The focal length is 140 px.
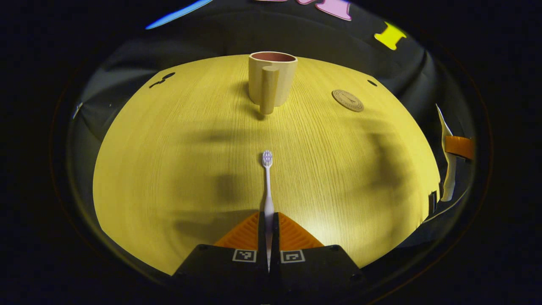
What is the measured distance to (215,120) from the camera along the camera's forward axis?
0.656 ft

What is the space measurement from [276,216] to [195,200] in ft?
0.32

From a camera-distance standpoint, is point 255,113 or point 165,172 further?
point 255,113

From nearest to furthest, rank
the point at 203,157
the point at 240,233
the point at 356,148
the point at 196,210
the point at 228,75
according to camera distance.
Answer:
the point at 240,233
the point at 196,210
the point at 203,157
the point at 356,148
the point at 228,75

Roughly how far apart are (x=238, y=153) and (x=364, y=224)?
22.1 cm

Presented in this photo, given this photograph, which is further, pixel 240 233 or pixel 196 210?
pixel 196 210

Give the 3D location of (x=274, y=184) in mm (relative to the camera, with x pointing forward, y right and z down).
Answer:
(161, 5, 40)

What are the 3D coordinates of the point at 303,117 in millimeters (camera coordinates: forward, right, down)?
(222, 58, -75)

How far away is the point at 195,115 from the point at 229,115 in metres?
0.06

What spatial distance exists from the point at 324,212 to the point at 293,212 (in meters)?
0.04

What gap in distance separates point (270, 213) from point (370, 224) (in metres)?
0.16

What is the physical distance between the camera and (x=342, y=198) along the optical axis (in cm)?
15.9

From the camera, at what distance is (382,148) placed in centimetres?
21.2

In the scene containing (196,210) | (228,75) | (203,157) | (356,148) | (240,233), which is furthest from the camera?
(228,75)

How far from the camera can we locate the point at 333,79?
331 mm

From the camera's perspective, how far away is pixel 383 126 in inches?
9.77

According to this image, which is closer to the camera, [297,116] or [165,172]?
[165,172]

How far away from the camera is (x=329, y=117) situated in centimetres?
23.1

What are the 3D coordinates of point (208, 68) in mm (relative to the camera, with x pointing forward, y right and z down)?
(305, -190, -307)

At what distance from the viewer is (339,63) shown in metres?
0.42

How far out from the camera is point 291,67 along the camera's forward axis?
0.529 feet

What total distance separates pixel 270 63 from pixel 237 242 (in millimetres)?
230

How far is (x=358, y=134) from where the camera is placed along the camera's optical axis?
0.22 m
